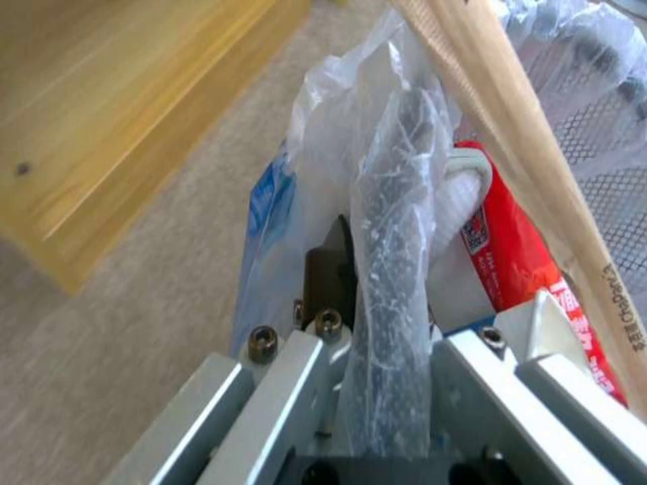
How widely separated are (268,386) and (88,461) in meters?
0.39

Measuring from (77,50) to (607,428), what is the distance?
0.58m

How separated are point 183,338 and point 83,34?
34.4 centimetres

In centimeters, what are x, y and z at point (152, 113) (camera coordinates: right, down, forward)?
(-22.2, -12.7, 42.9)

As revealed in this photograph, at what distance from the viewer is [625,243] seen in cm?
17.5

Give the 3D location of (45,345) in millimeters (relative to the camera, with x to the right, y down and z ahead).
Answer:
(-323, 90, 380)

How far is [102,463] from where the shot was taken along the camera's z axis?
1.153ft

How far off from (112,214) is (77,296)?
0.284ft

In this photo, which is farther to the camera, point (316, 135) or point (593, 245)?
point (316, 135)

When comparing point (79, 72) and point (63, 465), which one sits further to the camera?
point (79, 72)

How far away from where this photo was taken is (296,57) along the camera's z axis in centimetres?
64.6

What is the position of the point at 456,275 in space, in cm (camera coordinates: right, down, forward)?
(7.1, 1.3, 17.5)

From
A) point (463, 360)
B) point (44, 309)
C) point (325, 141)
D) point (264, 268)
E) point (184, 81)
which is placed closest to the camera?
point (463, 360)

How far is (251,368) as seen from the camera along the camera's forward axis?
0.09 meters

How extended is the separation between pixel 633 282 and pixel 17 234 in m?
0.49

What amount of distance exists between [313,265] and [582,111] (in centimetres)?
15.2

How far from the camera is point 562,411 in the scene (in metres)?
0.07

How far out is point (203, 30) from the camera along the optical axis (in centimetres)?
50.2

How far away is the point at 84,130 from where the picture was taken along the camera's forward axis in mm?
399

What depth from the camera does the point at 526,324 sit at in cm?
12.5

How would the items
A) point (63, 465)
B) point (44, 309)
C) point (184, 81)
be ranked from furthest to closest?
1. point (184, 81)
2. point (44, 309)
3. point (63, 465)

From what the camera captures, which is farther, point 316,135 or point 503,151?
point 316,135

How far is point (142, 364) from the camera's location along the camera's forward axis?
1.286 feet
